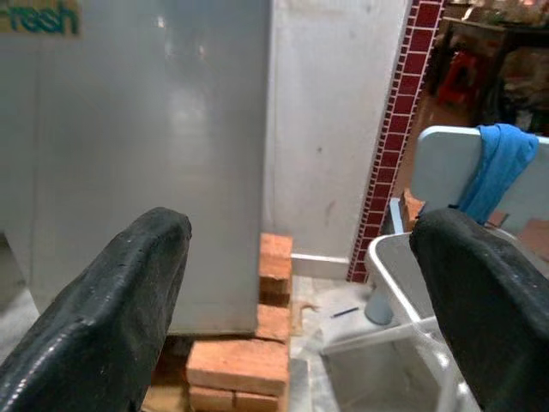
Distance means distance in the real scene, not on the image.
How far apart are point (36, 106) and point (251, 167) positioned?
31.9cm

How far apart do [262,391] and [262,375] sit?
0.157 feet

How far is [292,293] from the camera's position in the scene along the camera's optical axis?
3.818ft

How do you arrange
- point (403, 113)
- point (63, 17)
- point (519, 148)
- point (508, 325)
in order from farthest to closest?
point (403, 113), point (519, 148), point (63, 17), point (508, 325)

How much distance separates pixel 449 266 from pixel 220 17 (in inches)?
17.47

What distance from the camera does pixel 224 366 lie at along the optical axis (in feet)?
2.408

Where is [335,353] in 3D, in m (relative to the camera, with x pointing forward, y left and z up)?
(0.975, -0.182, -0.428)

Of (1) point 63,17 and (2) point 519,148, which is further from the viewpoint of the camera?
(2) point 519,148

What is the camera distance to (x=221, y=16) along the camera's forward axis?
432 mm

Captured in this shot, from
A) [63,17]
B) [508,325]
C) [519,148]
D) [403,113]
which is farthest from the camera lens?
[403,113]

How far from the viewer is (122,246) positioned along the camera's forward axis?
0.231ft

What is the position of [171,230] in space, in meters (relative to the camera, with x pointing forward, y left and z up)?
(0.085, 0.025, -0.007)

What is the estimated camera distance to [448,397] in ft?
1.648

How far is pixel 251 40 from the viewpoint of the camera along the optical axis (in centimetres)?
44.8

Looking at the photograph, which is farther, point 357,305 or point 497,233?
point 357,305

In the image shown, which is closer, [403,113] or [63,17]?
[63,17]

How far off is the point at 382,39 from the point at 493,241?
0.889 metres

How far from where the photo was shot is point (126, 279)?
0.063 meters

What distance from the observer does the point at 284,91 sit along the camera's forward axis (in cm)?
91.3

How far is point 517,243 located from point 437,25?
0.527 meters

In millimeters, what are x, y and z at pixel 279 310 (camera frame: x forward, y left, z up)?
(852, -17, -266)

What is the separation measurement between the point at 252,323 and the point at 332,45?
69.1 centimetres

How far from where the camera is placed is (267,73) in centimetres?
47.6
